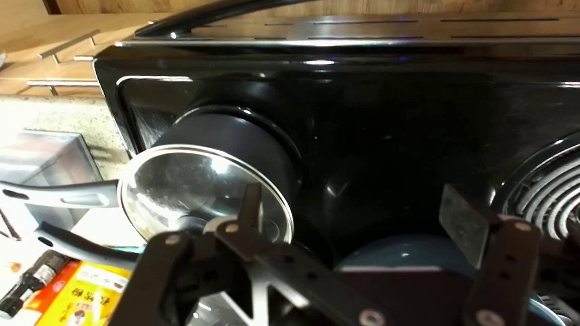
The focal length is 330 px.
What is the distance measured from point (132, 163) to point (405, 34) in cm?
32.5

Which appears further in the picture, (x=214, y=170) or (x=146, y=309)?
(x=214, y=170)

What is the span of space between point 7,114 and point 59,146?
122 millimetres

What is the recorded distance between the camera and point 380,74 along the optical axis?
33.6 cm

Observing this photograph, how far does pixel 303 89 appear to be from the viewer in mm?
359

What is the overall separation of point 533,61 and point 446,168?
0.445 feet

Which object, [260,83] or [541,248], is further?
[260,83]

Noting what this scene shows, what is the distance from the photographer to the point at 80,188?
0.373m

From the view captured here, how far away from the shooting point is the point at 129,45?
0.394 meters

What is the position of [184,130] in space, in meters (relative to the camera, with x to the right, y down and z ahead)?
(-0.110, -0.035, 0.339)

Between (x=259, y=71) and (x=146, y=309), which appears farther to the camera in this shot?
(x=259, y=71)

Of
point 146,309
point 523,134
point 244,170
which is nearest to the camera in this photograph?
point 146,309

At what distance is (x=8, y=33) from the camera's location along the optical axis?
1029mm

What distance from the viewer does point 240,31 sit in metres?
0.412

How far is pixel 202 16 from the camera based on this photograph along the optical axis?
0.405m

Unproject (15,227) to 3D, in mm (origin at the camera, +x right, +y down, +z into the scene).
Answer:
(-370, 84, 446)

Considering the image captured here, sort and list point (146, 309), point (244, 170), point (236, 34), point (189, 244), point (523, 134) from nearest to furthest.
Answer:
point (146, 309) → point (189, 244) → point (244, 170) → point (523, 134) → point (236, 34)

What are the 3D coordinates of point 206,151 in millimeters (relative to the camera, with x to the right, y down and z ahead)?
(-78, -11, 301)

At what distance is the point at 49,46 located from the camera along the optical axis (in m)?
0.867

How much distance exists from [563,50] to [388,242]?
0.269m

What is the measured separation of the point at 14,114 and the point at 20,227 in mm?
192

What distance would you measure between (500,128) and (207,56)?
32.0cm

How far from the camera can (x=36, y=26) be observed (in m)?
1.092
